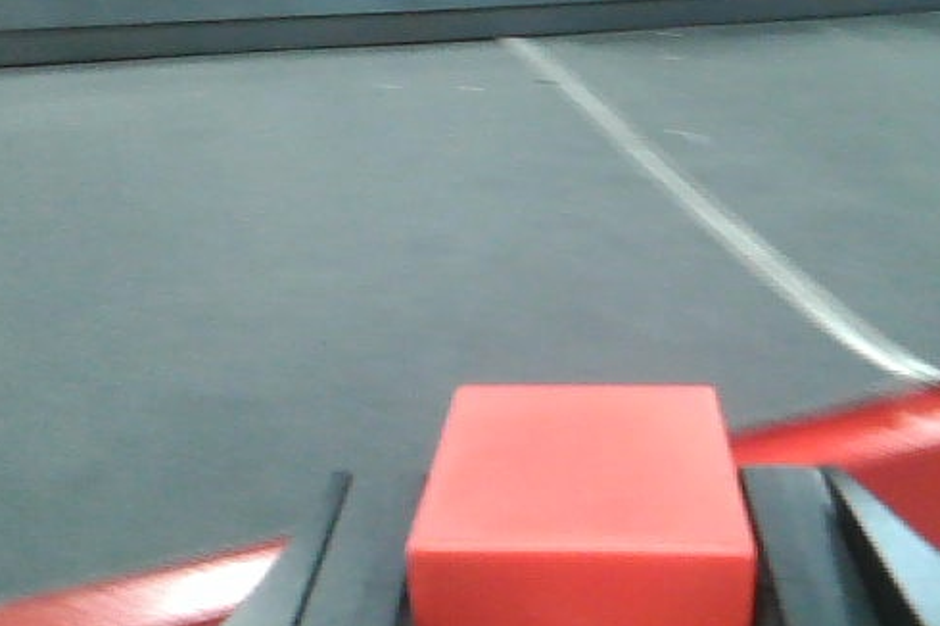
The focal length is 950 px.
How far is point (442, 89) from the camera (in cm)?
105.8
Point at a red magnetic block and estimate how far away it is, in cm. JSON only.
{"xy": [582, 550], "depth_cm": 8.7}
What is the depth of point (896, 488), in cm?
48.4
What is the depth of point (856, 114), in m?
0.997
